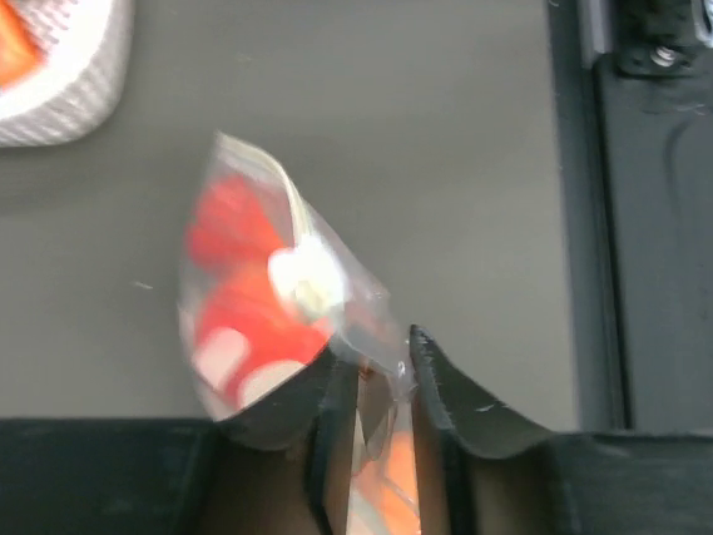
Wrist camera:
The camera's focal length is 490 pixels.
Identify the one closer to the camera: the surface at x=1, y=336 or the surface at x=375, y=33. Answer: The surface at x=1, y=336
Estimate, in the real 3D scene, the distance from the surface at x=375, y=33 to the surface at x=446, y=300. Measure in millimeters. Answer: About 212 millimeters
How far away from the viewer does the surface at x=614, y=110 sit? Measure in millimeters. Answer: About 372 millimeters
